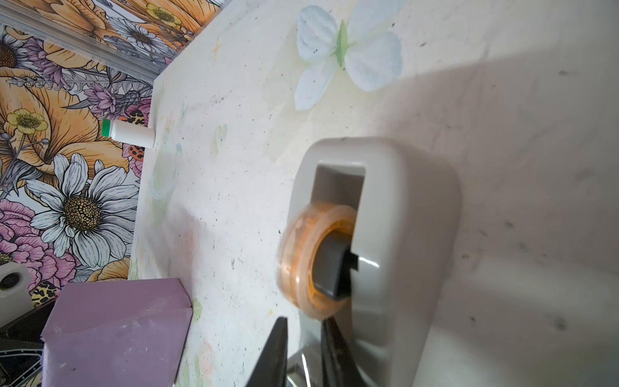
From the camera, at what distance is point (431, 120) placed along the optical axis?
104 mm

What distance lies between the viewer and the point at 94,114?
0.654m

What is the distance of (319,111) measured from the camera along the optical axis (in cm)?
15.8

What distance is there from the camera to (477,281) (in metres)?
0.087

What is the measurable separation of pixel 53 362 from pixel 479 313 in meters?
0.365

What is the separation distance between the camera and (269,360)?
67 millimetres

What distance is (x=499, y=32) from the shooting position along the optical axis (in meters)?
0.089

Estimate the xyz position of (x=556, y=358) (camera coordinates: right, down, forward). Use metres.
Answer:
(0.084, 0.047, 0.071)

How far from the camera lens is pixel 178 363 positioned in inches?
12.33

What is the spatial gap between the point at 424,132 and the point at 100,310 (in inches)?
14.42

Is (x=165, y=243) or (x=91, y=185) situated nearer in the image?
(x=165, y=243)

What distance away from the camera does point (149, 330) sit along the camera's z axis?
0.270m

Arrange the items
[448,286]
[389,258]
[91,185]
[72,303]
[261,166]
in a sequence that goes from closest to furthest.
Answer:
[389,258] < [448,286] < [261,166] < [72,303] < [91,185]

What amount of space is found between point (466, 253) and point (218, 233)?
243 mm

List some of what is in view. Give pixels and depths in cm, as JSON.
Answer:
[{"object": "tape roll", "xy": [314, 261], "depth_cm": 7.8}]

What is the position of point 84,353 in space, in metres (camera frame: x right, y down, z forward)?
(-0.239, 0.150, 0.234)

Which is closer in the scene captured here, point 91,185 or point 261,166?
point 261,166

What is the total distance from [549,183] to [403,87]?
0.073 meters
